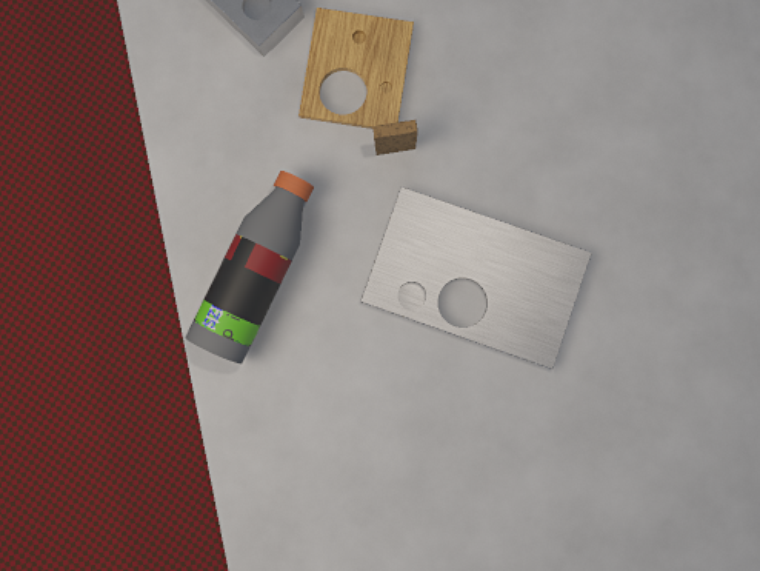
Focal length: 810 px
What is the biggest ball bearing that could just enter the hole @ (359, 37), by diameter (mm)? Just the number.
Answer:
12
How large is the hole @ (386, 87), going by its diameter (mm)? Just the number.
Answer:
10
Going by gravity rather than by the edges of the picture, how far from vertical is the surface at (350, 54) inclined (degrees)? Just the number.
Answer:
90
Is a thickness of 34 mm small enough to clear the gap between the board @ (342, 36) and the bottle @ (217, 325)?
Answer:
yep
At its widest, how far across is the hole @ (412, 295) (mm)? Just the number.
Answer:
23
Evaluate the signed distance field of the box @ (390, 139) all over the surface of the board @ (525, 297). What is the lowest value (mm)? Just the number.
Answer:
31
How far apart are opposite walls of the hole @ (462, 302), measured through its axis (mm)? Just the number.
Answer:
41
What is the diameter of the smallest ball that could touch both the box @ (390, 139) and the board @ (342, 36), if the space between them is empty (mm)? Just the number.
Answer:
7
